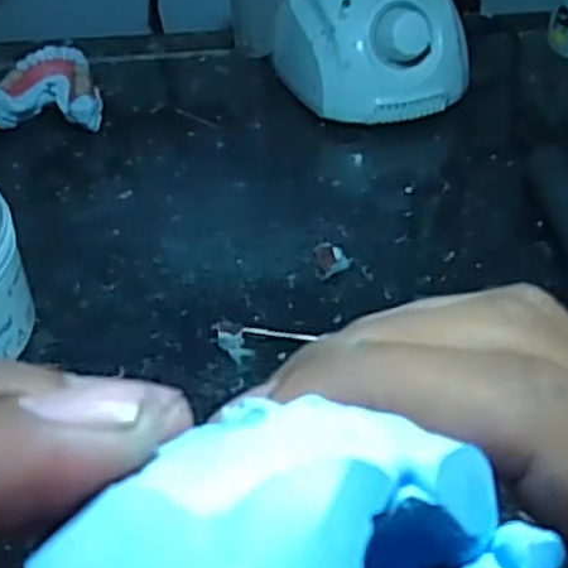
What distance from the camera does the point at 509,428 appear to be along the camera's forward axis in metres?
0.107

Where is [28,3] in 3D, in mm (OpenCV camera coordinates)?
(-180, -198, 584)

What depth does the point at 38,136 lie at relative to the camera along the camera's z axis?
50.0 centimetres

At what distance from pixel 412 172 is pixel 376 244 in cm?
7.2

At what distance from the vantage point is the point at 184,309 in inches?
15.33

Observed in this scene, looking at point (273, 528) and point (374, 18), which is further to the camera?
point (374, 18)

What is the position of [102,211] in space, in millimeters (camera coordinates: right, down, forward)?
(-98, -39, 444)

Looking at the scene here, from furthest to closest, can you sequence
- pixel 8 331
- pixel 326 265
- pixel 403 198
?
pixel 403 198 > pixel 326 265 > pixel 8 331

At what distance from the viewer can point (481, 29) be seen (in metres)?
0.569

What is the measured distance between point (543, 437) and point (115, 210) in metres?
0.366

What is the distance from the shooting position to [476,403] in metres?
0.108

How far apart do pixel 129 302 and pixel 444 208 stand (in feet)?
0.580

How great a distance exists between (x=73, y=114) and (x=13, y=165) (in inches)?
1.82

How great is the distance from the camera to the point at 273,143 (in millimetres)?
498

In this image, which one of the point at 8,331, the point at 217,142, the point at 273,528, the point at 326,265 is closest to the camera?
the point at 273,528

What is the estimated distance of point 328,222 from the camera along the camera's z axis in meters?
0.435

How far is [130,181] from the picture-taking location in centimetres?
46.6

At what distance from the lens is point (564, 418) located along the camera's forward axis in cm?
10.7

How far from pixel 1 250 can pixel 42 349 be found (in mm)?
53

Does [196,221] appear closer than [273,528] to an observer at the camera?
No

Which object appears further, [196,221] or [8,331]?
[196,221]

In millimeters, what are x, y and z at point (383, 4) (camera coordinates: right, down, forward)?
(58, -164, 478)

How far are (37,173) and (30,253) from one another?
8.0 cm
